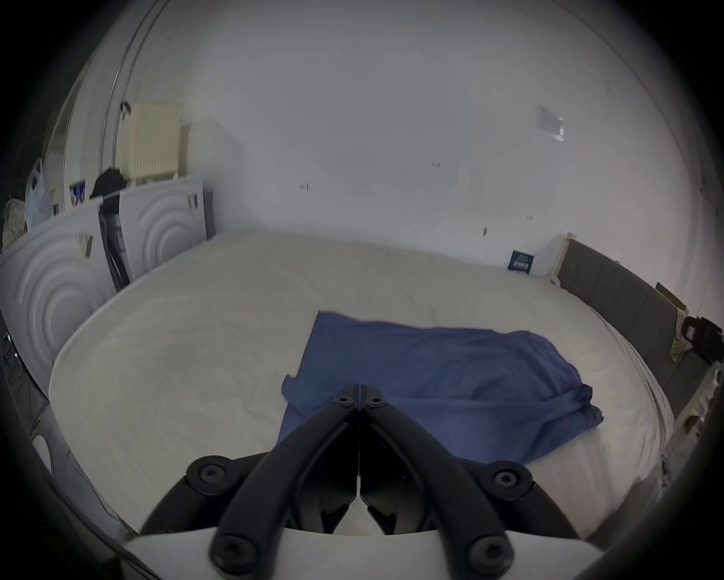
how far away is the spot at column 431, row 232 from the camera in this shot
104.8 cm
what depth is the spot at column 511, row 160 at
81.2 cm
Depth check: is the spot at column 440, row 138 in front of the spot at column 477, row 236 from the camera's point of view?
Yes
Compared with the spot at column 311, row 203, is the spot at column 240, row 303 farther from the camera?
No
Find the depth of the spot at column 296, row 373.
33.3 cm
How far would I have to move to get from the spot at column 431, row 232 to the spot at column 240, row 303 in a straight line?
93.3 cm
